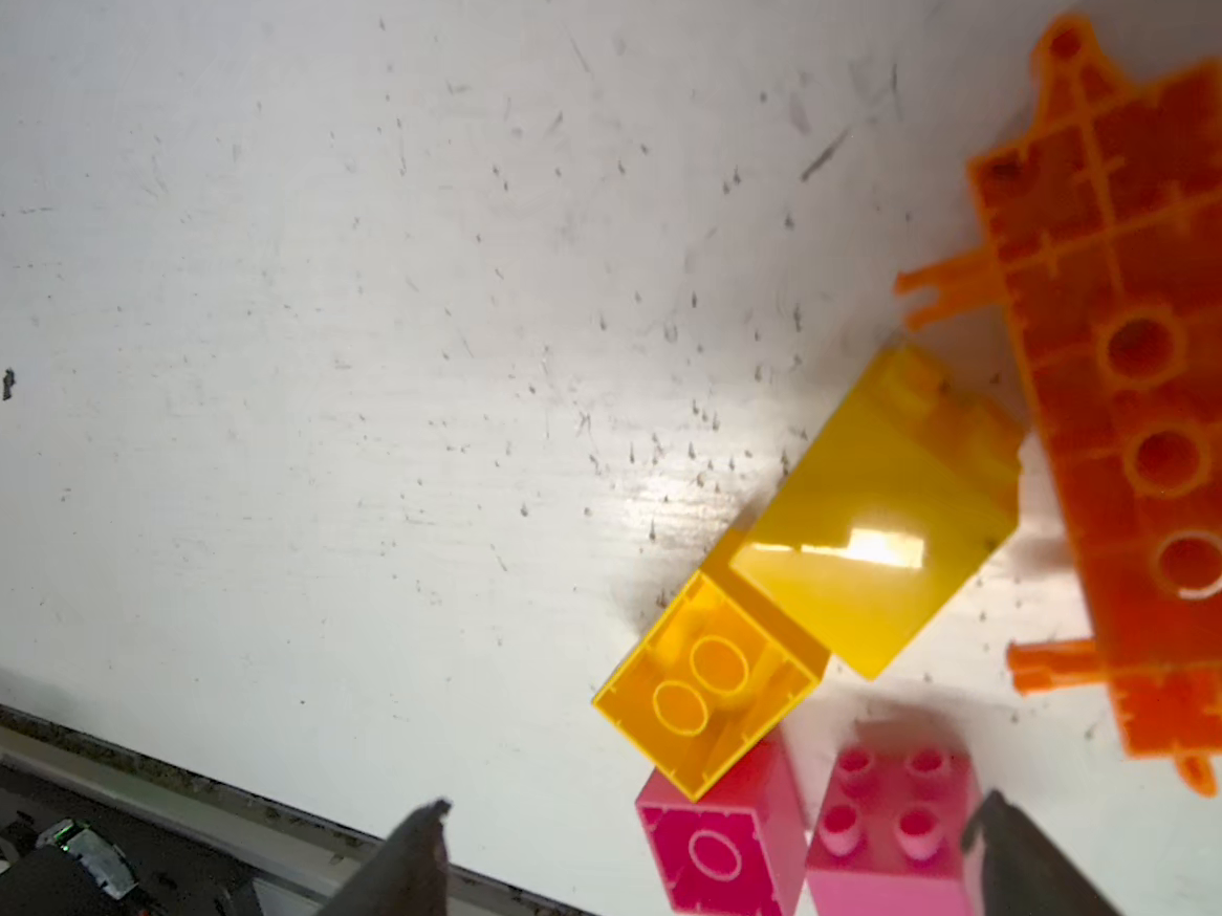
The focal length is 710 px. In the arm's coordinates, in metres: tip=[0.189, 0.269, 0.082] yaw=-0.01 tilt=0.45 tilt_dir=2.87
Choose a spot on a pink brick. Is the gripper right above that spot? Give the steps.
Pink brick: at (892, 879)
Spot straight below the gripper: (846, 575)
Offset right in the image ≈ 0.019 m
Offset up in the image ≈ -0.042 m
Image right, in the arm's axes = (cos(yaw), sin(yaw)) = (cos(-0.01), sin(-0.01)) = (1.000, -0.010)
Image up, in the arm's axes = (-sin(yaw), cos(yaw)) = (0.010, 1.000)
Move = offset right * image right + offset up * image up = 0.019 * (1.000, -0.010) + (-0.042) * (0.010, 1.000) = (0.019, -0.042) m
New position = tip + move = (0.189, 0.269) + (0.019, -0.042) = (0.208, 0.227) m
Length of the move = sqrt(0.019^2 + (-0.042)^2) = 0.046 m
Lined up (within 0.02 m)? 0.046 >= 0.02, so no
